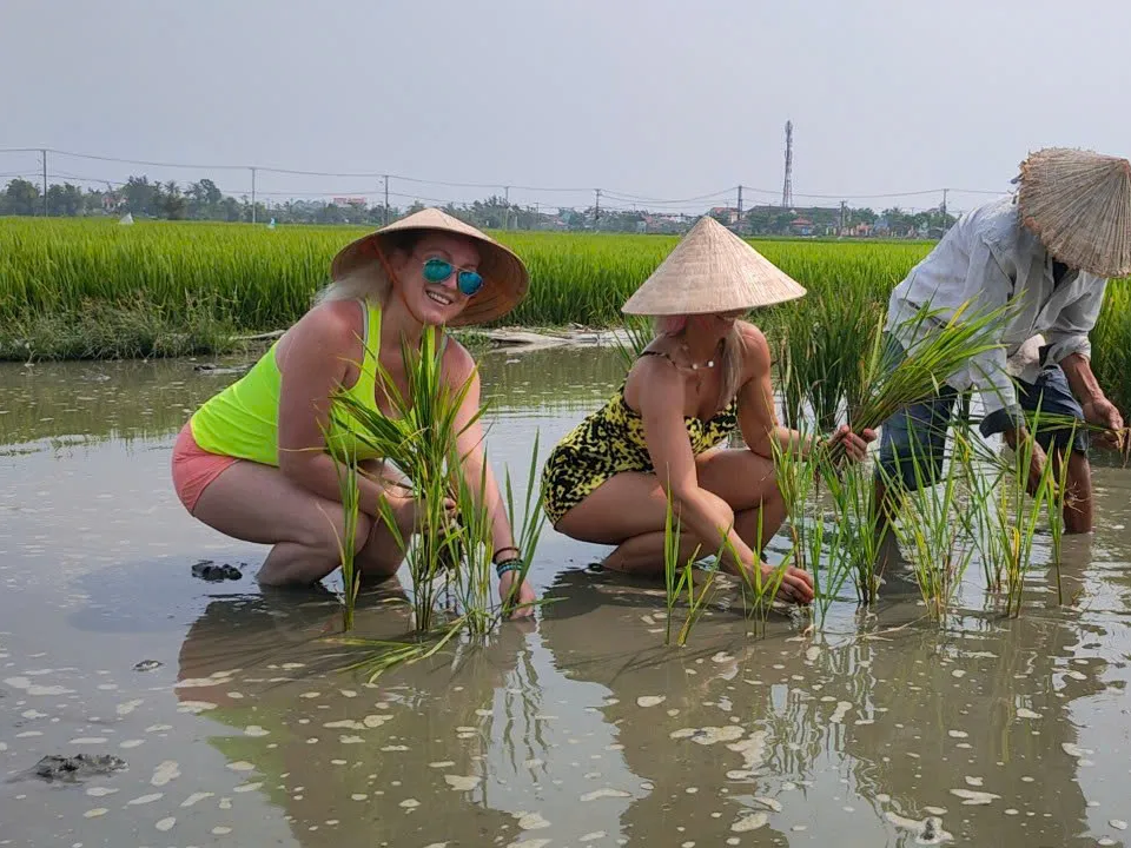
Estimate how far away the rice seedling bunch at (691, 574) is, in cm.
296.9
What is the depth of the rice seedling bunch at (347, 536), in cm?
288.1
